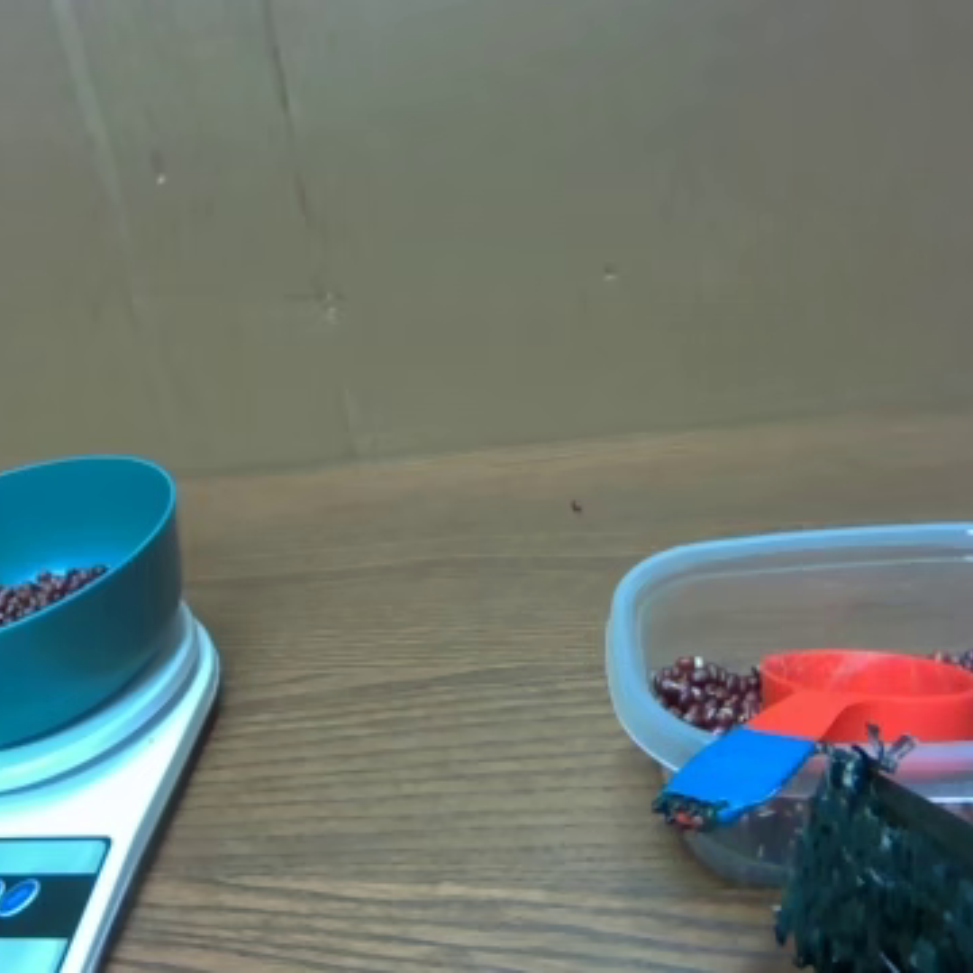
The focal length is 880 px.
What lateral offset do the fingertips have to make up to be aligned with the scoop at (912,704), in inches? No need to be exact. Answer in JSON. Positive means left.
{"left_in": -6}
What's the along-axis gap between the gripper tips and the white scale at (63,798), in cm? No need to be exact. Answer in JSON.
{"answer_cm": 19}
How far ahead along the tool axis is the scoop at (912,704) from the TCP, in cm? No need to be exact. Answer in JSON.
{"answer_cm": 13}
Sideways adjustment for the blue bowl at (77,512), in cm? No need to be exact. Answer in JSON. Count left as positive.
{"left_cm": 16}
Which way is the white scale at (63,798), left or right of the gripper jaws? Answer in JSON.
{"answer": "left"}
